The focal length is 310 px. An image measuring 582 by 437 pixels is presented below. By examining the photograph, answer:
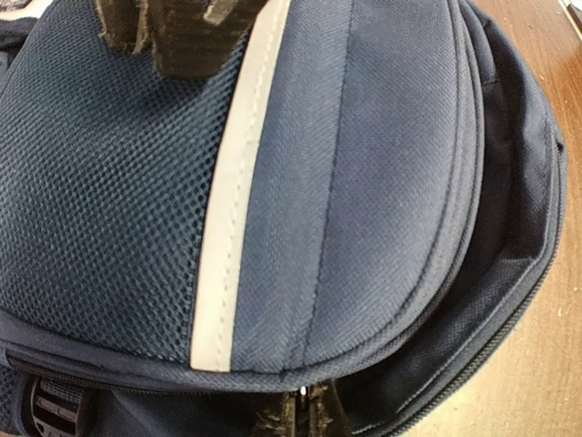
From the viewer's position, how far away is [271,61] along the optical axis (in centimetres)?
7.0

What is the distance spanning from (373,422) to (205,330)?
63 millimetres

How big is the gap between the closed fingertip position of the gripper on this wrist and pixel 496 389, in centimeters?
12.2

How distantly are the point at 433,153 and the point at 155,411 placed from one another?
0.397ft

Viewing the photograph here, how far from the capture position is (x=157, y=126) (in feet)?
0.223

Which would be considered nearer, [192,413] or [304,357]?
[304,357]

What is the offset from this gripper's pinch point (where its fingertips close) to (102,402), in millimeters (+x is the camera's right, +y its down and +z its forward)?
(-83, 20, 2)

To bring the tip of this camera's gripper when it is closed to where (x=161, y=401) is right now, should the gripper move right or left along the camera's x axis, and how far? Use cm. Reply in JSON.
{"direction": "left", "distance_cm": 5.0}

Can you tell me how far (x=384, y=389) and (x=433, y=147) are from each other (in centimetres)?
7.4

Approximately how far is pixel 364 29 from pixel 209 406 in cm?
13.2

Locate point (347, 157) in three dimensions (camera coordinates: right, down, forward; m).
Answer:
(0.011, -0.016, 0.070)

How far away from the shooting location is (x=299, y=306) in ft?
0.209

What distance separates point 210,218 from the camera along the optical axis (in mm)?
64

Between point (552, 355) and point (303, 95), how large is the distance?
20.5cm

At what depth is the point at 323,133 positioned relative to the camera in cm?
7.1

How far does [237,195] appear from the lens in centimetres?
6.5

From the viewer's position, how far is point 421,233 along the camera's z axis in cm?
6.6

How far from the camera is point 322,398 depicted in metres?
0.074

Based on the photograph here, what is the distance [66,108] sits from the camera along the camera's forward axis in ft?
0.217

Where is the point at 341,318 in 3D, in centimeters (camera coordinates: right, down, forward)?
(0.9, 1.9, 6.3)

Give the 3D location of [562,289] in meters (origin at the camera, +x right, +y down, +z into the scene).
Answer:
(0.174, 0.041, 0.147)

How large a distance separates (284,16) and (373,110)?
0.038 metres

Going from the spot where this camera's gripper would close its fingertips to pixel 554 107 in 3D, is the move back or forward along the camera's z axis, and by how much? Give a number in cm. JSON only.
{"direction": "forward", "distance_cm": 9.9}
